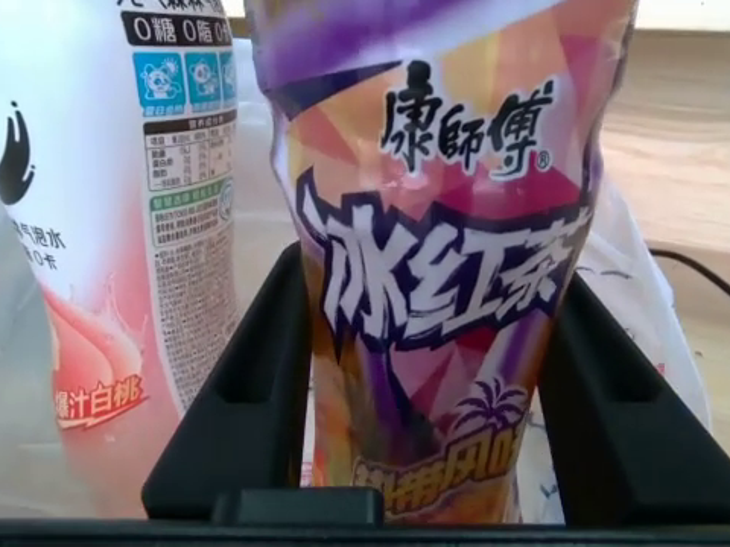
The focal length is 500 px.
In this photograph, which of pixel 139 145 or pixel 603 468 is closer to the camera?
pixel 603 468

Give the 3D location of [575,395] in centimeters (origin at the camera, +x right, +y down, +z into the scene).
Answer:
(3.7, 2.2, 8.7)

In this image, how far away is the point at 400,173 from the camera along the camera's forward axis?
68 mm

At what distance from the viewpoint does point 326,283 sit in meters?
0.09

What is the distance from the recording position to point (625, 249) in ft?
0.62

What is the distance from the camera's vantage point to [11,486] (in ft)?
0.57

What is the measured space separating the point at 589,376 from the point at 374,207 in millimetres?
48

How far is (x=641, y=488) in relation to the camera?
0.07 meters

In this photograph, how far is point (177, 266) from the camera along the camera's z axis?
0.14m

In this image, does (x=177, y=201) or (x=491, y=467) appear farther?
(x=177, y=201)

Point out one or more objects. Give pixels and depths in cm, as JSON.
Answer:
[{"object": "pink bottle", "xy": [98, 227], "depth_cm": 12.6}]

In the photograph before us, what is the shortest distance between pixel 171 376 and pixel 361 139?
0.11m

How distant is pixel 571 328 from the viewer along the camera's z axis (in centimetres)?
9.5

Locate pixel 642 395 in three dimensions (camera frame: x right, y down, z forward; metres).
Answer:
(0.046, 0.021, 0.082)

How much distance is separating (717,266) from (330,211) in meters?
0.41

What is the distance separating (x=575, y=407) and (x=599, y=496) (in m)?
0.01

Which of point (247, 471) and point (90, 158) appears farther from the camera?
point (90, 158)

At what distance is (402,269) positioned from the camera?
7.7cm
